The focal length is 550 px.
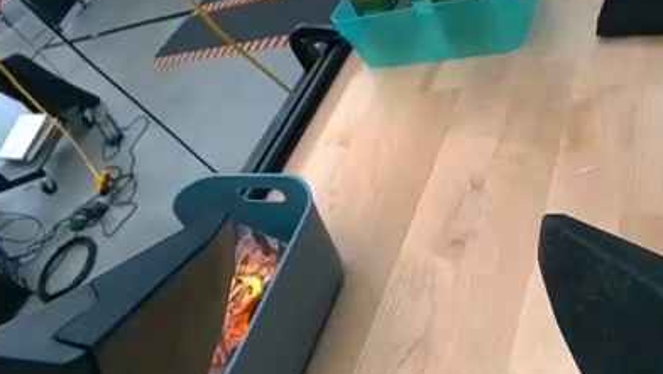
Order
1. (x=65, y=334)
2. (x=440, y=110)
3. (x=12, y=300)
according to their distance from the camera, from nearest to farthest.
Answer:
(x=65, y=334), (x=440, y=110), (x=12, y=300)

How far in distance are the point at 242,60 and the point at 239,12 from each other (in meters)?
0.623

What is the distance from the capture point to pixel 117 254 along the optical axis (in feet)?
7.178

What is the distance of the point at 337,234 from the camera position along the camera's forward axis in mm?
442

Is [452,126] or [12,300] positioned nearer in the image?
[452,126]

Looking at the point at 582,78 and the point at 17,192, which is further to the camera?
the point at 17,192

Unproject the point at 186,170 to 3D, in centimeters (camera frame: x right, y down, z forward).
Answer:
(-62.4, -7.5, 237.0)

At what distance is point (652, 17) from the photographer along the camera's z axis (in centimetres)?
41.4

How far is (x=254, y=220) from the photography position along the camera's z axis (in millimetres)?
443

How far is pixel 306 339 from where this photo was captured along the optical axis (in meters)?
0.369

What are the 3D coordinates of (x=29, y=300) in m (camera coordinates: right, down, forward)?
(-1.232, 0.460, 2.263)

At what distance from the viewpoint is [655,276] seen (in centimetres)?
7.7

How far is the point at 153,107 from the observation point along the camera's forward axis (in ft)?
9.747

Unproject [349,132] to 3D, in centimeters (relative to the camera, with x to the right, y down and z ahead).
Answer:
(1.7, -5.2, 52.2)

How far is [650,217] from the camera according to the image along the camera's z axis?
327mm

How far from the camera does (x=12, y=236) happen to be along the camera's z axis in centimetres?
270.6

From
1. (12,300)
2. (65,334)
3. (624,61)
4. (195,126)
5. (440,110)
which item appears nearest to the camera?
(65,334)

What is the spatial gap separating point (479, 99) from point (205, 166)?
194.8 cm

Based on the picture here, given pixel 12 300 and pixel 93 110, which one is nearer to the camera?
pixel 12 300

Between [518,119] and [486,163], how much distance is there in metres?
0.049

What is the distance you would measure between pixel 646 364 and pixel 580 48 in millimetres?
427

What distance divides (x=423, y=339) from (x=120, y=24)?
14.996ft

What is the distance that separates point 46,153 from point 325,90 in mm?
2857
